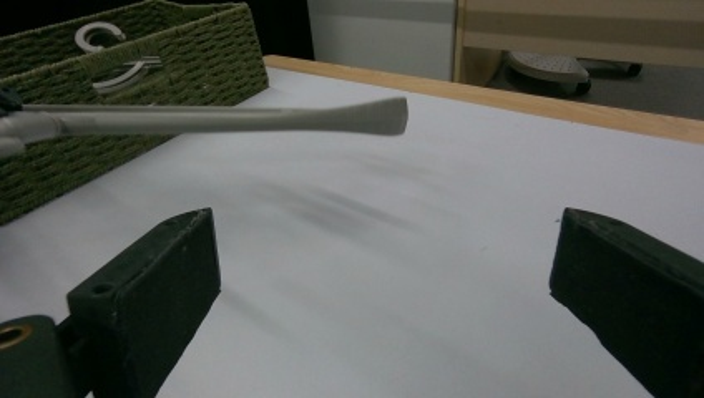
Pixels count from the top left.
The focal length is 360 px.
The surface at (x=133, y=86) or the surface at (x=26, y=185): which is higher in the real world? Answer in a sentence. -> Of the surface at (x=133, y=86) and the surface at (x=26, y=185), the surface at (x=133, y=86) is higher.
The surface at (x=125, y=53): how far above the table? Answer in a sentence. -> The surface at (x=125, y=53) is 4 inches above the table.
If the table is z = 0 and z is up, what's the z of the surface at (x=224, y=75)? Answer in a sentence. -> Relative to the table, the height of the surface at (x=224, y=75) is 2 inches.
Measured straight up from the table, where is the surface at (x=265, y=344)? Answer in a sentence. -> Measured up from the table, the surface at (x=265, y=344) is at 0 inches.
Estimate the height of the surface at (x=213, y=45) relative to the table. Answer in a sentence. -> The surface at (x=213, y=45) is 3 inches above the table.
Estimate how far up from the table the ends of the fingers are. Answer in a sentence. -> The tool tip's height over the table is 5 inches.
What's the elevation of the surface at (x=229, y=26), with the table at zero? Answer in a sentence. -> The surface at (x=229, y=26) is 4 inches above the table.
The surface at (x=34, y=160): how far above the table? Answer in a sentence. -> Measured up from the table, the surface at (x=34, y=160) is at 2 inches.
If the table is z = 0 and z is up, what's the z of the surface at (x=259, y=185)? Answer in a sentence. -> Relative to the table, the height of the surface at (x=259, y=185) is 0 inches.
